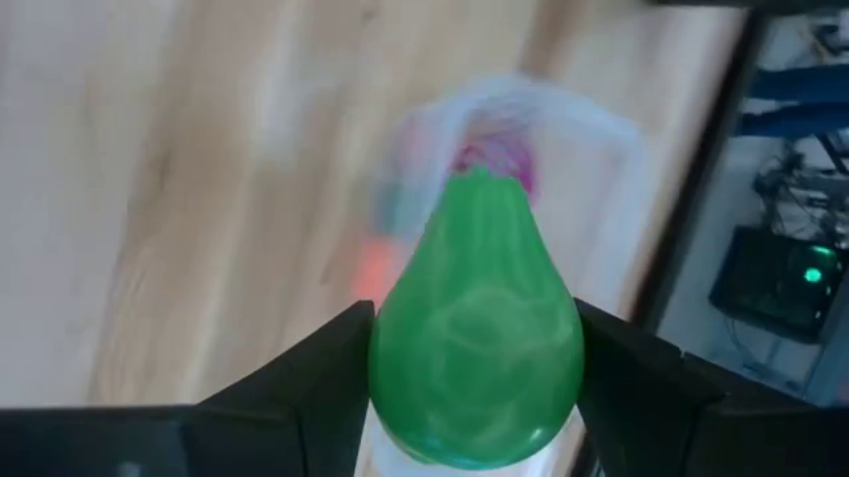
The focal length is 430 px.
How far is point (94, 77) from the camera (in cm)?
16.0
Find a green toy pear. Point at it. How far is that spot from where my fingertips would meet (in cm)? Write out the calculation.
Where the fingertips would meet: pixel (468, 314), depth ≈ 10.9 cm
Green toy pear: pixel (475, 353), depth ≈ 8.1 cm
Forward = object depth - fingertip depth = 8.1 - 10.9 = -2.8 cm
Right of the fingertips ≈ -0.1 cm
Down from the fingertips ≈ 0.3 cm
Total distance = √(forward² + right² + down²) = √((-2.8)² + (-0.1)² + 0.3²) = 2.8 cm
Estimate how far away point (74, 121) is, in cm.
16.0
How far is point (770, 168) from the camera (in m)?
2.469
